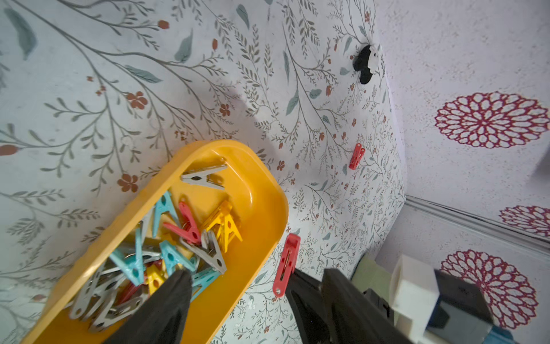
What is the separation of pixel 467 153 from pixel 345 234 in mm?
386

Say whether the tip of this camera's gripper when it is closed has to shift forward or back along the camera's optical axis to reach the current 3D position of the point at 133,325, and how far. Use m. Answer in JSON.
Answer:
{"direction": "back", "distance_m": 0.035}

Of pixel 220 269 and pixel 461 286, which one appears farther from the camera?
pixel 220 269

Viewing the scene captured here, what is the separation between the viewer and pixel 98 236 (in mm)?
179

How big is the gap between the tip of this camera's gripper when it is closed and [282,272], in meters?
0.100

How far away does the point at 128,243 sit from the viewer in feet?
0.659

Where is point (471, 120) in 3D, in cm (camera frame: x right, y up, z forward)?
(48.8, 10.9, 44.4)

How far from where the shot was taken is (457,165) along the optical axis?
0.571 meters

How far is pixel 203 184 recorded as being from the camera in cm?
22.5

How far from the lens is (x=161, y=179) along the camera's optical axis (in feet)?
0.522

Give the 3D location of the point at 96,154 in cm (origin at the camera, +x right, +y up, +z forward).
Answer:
(-14.7, 1.3, 17.1)

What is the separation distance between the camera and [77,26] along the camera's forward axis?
143 mm

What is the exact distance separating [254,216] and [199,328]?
0.469ft

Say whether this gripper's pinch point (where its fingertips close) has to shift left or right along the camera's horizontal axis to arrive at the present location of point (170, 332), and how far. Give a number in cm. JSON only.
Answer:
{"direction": "left", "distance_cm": 3.7}

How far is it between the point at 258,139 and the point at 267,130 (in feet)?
0.065

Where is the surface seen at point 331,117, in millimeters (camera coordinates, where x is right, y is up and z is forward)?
(132, 93, 363)

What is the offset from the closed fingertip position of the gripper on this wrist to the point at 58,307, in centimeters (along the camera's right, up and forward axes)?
(-13.0, -3.2, 2.7)

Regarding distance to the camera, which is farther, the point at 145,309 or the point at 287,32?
the point at 287,32

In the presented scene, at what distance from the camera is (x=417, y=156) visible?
63.8 cm

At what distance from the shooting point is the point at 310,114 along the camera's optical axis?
0.326m

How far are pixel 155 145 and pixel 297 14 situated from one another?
0.243 meters

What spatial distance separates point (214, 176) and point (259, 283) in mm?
234

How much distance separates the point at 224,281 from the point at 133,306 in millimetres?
100

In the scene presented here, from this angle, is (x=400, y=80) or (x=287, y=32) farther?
(x=400, y=80)

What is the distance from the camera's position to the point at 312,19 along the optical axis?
10.91 inches

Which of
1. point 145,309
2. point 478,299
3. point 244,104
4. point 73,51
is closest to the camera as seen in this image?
point 145,309

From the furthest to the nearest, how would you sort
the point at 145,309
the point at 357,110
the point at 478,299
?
the point at 357,110, the point at 478,299, the point at 145,309
